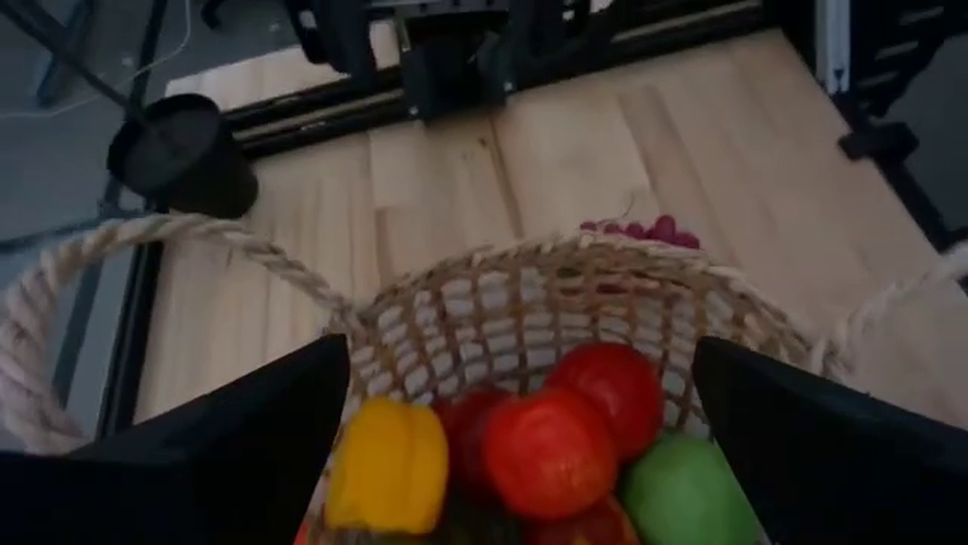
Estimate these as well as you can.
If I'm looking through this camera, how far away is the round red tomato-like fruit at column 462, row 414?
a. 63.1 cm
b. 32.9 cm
b. 32.9 cm
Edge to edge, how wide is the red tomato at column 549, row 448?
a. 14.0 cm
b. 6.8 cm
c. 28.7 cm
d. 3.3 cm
b. 6.8 cm
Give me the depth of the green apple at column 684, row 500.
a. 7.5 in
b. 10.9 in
b. 10.9 in
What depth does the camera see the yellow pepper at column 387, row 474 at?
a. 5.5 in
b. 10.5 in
b. 10.5 in
